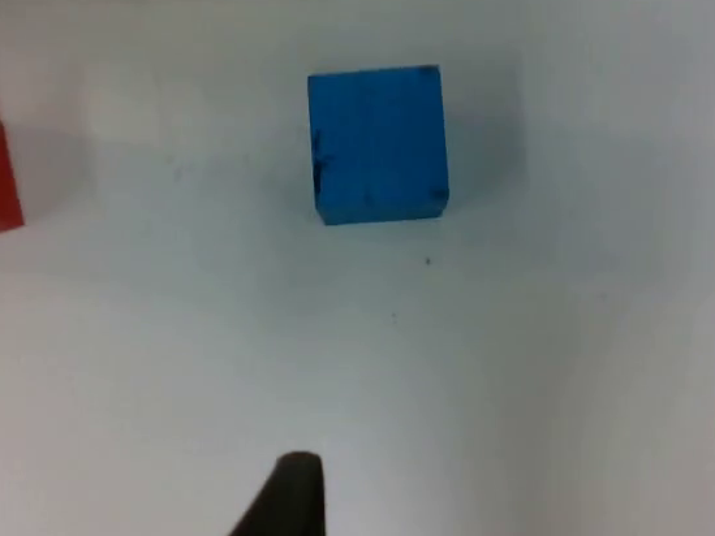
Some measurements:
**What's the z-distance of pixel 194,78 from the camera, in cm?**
35.1

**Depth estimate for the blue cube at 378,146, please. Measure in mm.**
292

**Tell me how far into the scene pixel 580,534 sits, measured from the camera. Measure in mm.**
324

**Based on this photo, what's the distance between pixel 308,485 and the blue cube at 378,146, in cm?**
20.4

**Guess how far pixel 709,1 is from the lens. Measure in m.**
0.348

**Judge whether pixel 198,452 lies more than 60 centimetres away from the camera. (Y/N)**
N

